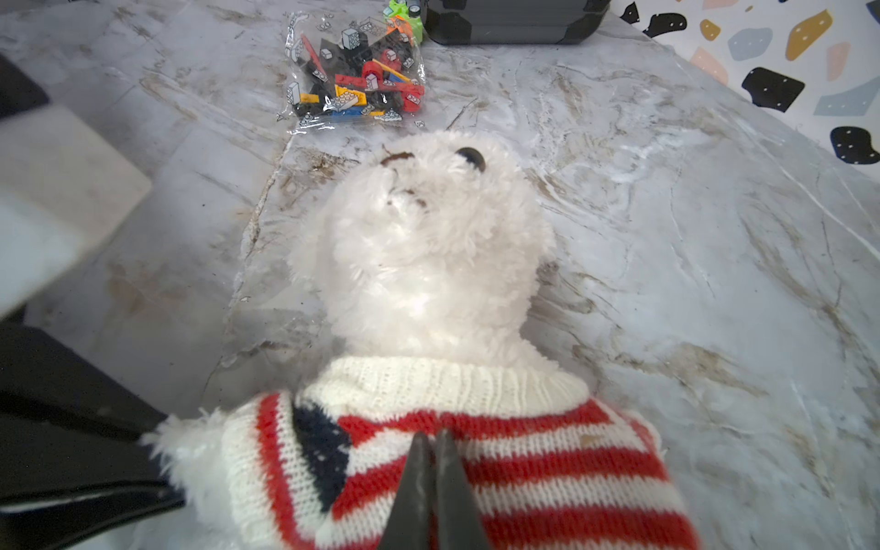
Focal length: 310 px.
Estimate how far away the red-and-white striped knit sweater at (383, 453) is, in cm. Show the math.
True size ~ 13.8 cm
Endpoints: (222, 453), (659, 453)
Size in the image = 659 - 222 = 437 px
Depth = focal length * true size / size in the image = 310 * 13.8 / 437 = 9.8 cm
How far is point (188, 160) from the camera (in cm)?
24.1
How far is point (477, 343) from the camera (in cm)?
11.1
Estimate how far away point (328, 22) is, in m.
0.270
